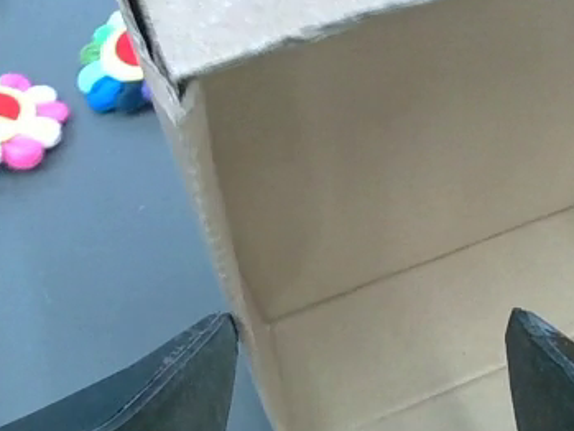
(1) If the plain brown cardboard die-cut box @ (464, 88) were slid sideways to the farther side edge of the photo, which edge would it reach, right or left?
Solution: Left.
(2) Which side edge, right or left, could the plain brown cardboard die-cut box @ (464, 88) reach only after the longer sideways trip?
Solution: Left.
